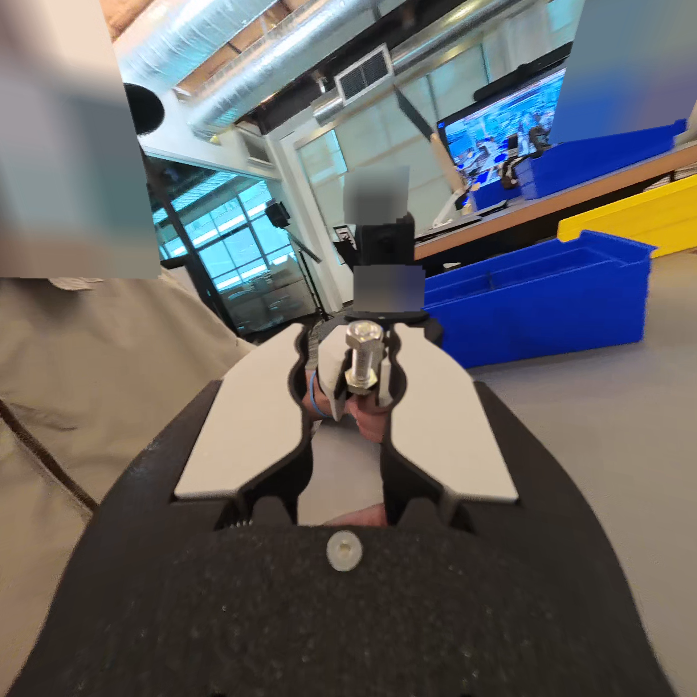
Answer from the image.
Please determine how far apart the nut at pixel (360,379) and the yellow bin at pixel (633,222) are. approx. 0.63m
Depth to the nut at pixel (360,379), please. approx. 0.15m
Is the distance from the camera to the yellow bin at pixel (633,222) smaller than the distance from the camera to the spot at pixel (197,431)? no
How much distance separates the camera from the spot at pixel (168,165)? approx. 3.79m
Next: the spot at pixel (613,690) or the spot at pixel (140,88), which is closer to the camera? the spot at pixel (613,690)
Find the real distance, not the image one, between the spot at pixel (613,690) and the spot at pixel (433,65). approx. 5.53m
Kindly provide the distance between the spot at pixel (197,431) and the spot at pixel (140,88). approx. 1.89m
